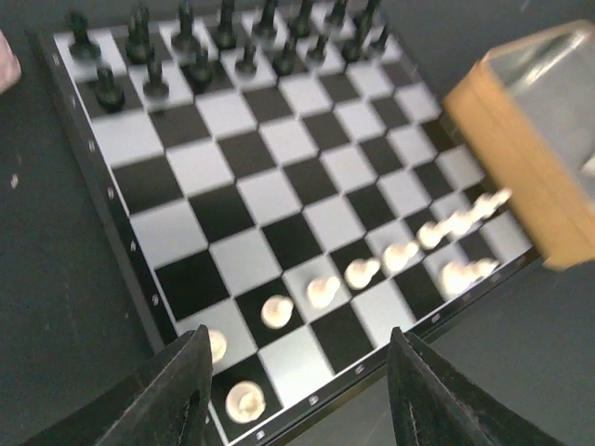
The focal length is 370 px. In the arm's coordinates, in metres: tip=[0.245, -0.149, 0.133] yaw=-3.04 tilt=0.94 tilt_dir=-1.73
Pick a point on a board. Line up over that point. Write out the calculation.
Board: pixel (240, 190)
Spot straight below the gripper: (235, 373)
Gap right in the picture ≈ -0.006 m
Gap up in the picture ≈ 0.104 m
Picture right, in the arm's axes = (cos(yaw), sin(yaw)) = (cos(-3.04), sin(-3.04)) = (-0.995, -0.101)
Picture up, in the arm's axes = (-sin(yaw), cos(yaw)) = (0.101, -0.995)
Move = gap right · picture right + gap up · picture up = -0.006 · (-0.995, -0.101) + 0.104 · (0.101, -0.995) = (0.016, -0.103) m
Goal = tip + move = (0.245, -0.149) + (0.016, -0.103) = (0.261, -0.252) m
Distance to move = √(0.016² + (-0.103)²) = 0.104 m
Lined up before moving (within 0.02 m)? 0.104 ≥ 0.02, so no
